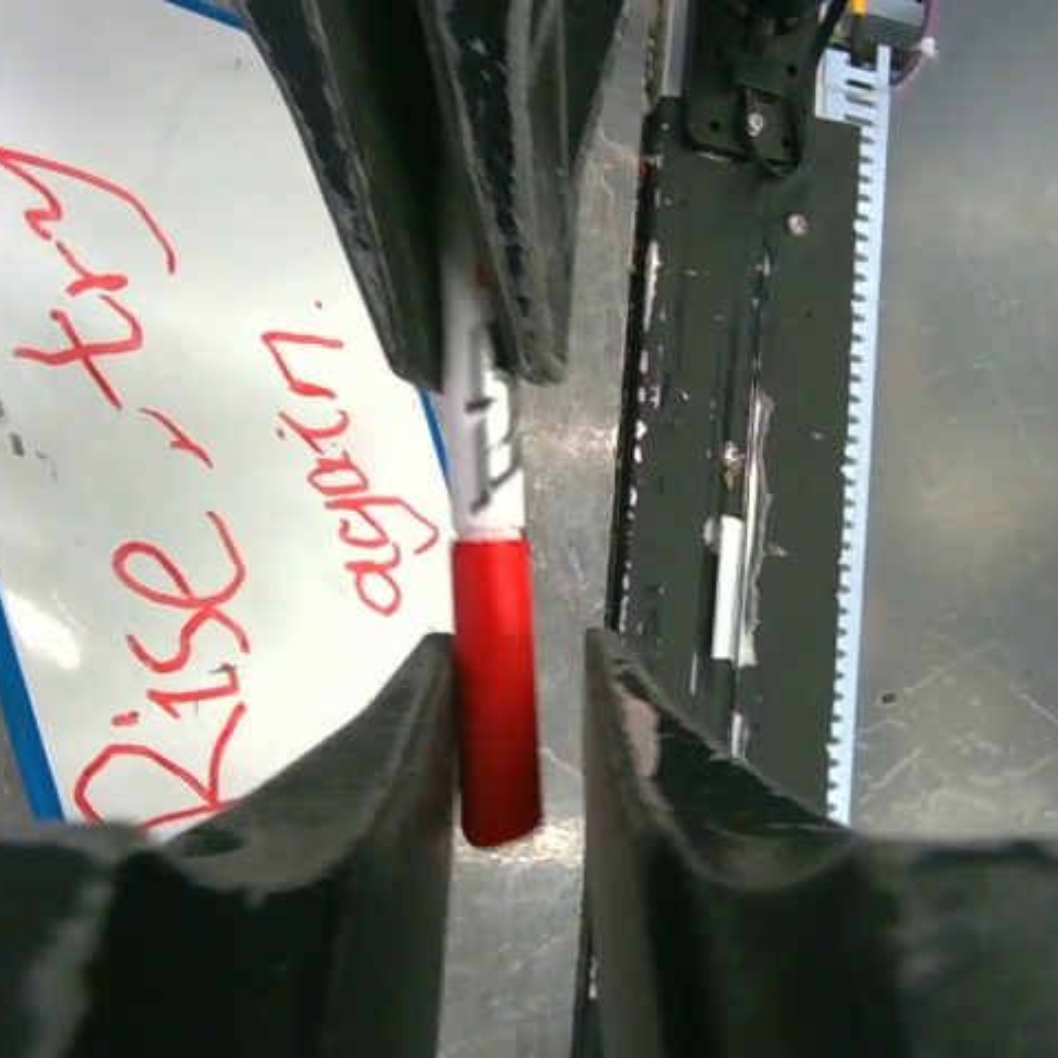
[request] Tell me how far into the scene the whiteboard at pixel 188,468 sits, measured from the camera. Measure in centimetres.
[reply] 30.5 cm
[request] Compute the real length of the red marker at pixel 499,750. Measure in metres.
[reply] 0.078 m
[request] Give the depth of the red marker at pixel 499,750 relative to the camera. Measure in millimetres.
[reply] 126 mm
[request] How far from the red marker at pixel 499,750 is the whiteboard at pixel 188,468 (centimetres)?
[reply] 21.4 cm
